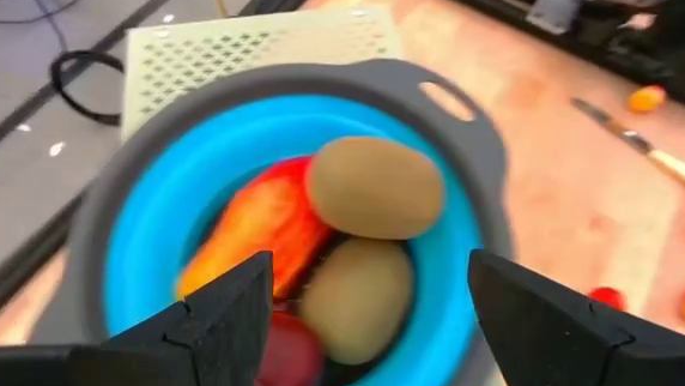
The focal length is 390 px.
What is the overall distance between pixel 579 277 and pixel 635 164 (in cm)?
17.2

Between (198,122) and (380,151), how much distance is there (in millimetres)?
104

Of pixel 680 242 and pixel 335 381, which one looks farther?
pixel 680 242

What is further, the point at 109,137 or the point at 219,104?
the point at 109,137

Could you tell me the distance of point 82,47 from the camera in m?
1.746

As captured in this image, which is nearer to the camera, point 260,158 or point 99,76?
point 260,158

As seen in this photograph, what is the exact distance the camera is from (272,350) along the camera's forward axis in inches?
7.02

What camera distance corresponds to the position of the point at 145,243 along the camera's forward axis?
8.02 inches

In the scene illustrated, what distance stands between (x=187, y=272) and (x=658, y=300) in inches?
18.27

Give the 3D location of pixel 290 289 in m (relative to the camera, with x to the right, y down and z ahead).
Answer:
(-0.029, 0.053, 0.211)

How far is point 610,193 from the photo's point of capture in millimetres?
457

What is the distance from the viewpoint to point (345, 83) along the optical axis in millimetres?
218

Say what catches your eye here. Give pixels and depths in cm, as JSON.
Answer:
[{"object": "ball", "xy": [286, 359], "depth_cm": 17.8}]

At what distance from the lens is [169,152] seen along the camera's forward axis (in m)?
0.210

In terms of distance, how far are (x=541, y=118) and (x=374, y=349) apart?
16.68 inches

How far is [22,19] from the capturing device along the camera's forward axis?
5.941 feet

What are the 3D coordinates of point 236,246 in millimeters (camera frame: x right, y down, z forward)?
(-56, 28, 203)

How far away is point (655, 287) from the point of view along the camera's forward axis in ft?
1.355
